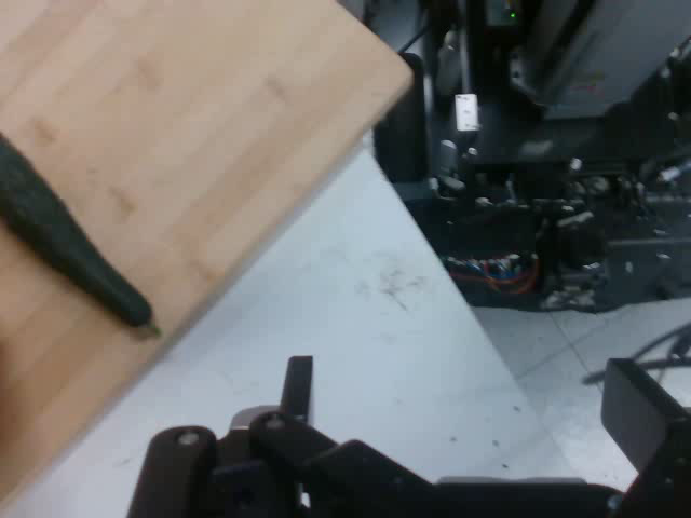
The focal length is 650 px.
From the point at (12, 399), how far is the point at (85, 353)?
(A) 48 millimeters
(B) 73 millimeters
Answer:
A
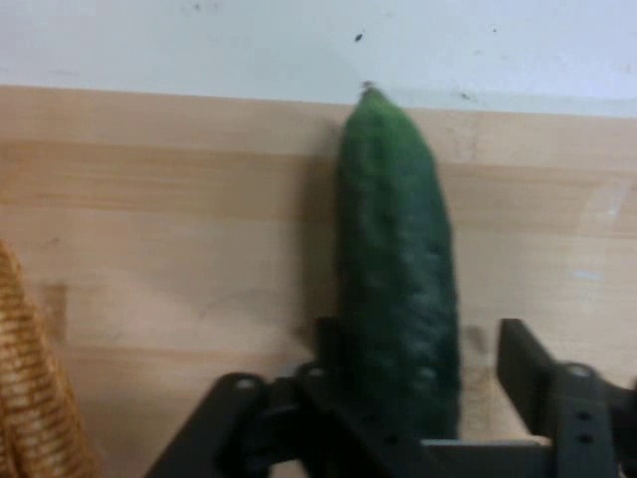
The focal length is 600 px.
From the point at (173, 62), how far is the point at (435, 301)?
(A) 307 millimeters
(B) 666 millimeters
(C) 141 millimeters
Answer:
C
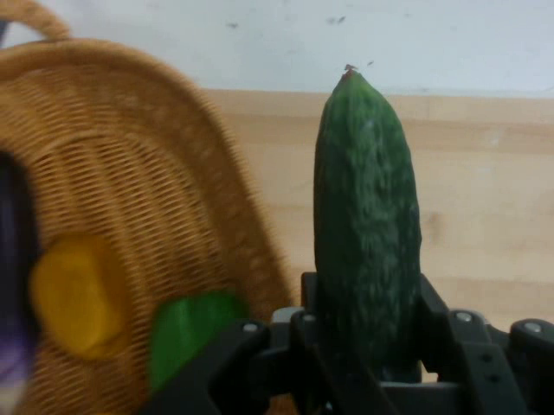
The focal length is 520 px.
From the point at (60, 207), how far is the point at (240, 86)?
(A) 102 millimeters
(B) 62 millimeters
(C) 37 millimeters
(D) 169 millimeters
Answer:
D
